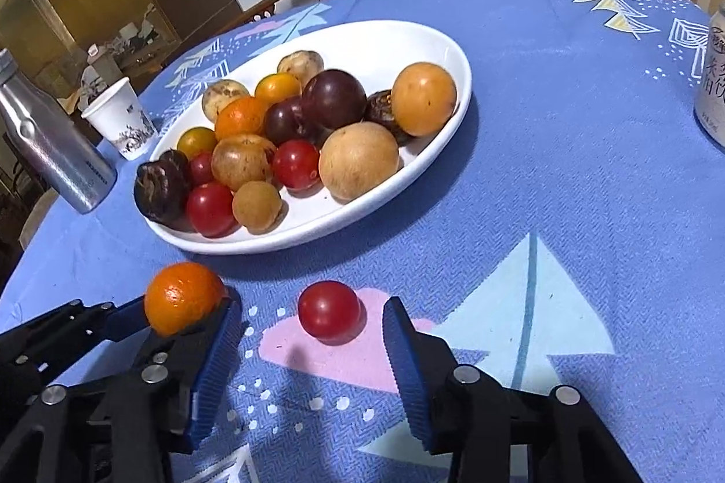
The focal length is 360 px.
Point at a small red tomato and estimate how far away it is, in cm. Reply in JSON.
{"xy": [296, 164], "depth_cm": 19.9}
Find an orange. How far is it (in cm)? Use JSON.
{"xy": [182, 292], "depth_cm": 16.3}
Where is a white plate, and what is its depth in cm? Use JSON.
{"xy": [373, 51], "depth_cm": 28.4}
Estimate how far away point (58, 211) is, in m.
0.391
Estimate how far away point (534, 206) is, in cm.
15.8
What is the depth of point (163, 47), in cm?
109.5
